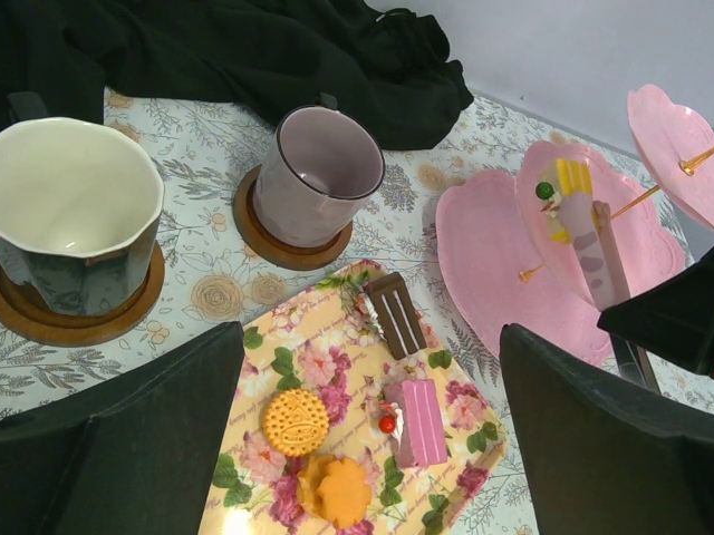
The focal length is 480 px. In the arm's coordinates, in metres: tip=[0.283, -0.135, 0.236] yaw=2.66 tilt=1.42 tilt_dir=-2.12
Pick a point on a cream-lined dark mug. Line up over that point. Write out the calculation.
Cream-lined dark mug: at (63, 181)
Spot straight below the gripper: (225, 452)
Gap right in the picture: about -0.131 m
Gap up in the picture: about 0.127 m
Picture right, in the arm's axes = (cos(yaw), sin(yaw)) = (cos(2.66), sin(2.66)) = (-0.886, 0.463)
Picture up, in the arm's axes = (-sin(yaw), cos(yaw)) = (-0.463, -0.886)
Move = gap right * picture right + gap up * picture up = -0.131 * (-0.886, 0.463) + 0.127 * (-0.463, -0.886) = (0.057, -0.173) m
Target = tip + move = (0.283, -0.135) + (0.057, -0.173) = (0.340, -0.308) m
Distance to move = sqrt(0.057^2 + (-0.173)^2) = 0.182 m
Lined up before moving (within 0.02 m)? 0.182 >= 0.02, so no
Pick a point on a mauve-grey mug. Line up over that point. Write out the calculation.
Mauve-grey mug: at (329, 156)
Spot straight below the gripper: (225, 452)
Gap right in the picture: about 0.039 m
Gap up in the picture: about 0.239 m
Picture right, in the arm's axes = (cos(yaw), sin(yaw)) = (cos(2.66), sin(2.66)) = (-0.886, 0.463)
Picture up, in the arm's axes = (-sin(yaw), cos(yaw)) = (-0.463, -0.886)
Move = gap right * picture right + gap up * picture up = 0.039 * (-0.886, 0.463) + 0.239 * (-0.463, -0.886) = (-0.145, -0.194) m
Target = tip + move = (0.283, -0.135) + (-0.145, -0.194) = (0.138, -0.329) m
Distance to move = sqrt((-0.145)^2 + (-0.194)^2) = 0.242 m
Lined up before moving (within 0.02 m)? 0.242 >= 0.02, so no
